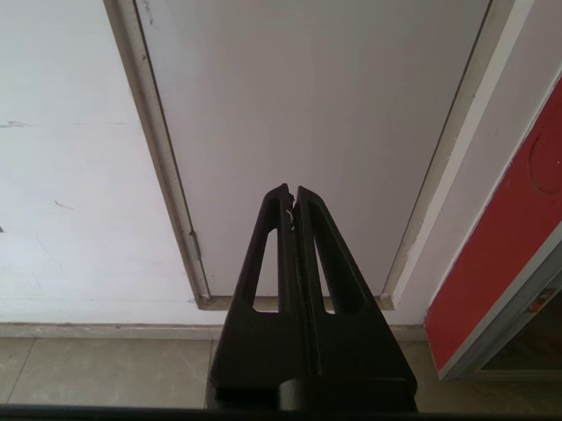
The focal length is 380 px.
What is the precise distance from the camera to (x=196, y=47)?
0.582 metres

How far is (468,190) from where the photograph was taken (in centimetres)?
76.3

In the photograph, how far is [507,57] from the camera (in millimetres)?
575

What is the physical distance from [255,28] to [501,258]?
599 mm

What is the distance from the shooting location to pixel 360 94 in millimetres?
647

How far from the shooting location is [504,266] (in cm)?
72.6

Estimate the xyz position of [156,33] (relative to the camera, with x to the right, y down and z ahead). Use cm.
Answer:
(-18.9, -26.8, 56.6)

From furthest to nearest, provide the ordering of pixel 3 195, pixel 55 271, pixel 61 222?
pixel 55 271, pixel 61 222, pixel 3 195

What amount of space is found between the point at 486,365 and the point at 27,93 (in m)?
1.121

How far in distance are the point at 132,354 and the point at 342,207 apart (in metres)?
0.836

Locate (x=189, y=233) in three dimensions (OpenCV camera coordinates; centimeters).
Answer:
(-21.9, 5.3, 89.6)

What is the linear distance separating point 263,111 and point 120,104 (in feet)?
0.789

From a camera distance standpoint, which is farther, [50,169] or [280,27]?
[50,169]

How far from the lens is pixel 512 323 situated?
2.551ft

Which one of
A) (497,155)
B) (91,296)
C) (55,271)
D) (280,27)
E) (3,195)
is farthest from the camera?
(91,296)

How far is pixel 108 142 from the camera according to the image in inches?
26.37

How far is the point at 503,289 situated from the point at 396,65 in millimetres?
457

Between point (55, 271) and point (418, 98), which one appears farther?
point (55, 271)

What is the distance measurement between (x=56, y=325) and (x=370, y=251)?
998 mm

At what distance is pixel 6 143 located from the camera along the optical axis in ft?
2.186

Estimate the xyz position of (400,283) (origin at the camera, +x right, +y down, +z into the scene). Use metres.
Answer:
(0.316, 0.195, 1.030)

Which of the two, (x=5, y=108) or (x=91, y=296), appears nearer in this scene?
(x=5, y=108)

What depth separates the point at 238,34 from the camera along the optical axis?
571 mm
